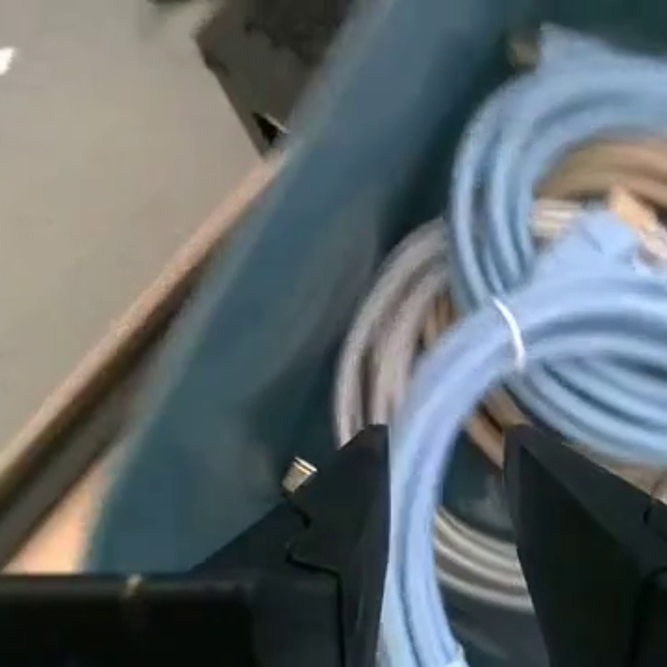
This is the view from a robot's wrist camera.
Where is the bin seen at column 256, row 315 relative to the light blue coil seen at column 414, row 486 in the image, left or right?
left

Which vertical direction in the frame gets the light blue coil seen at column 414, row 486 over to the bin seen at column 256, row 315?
up

